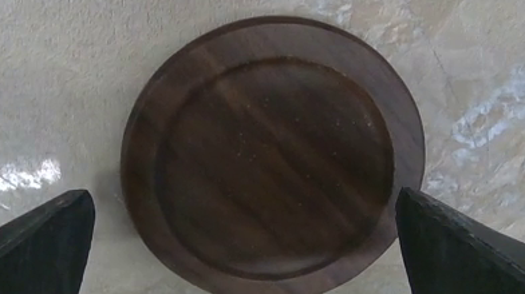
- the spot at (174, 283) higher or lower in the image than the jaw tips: Lower.
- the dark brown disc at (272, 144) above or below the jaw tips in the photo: Above.
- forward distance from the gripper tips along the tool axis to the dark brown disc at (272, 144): 1.4 centimeters.
